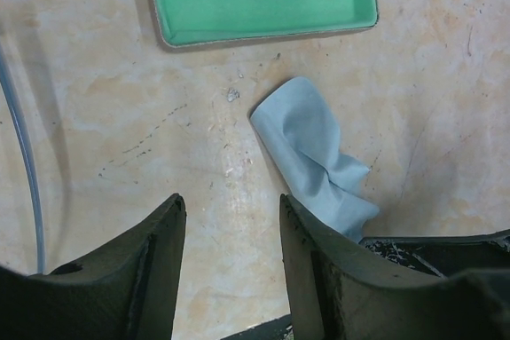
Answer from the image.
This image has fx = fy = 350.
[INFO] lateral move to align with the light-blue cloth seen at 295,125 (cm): right by 4
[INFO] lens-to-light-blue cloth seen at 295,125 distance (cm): 24
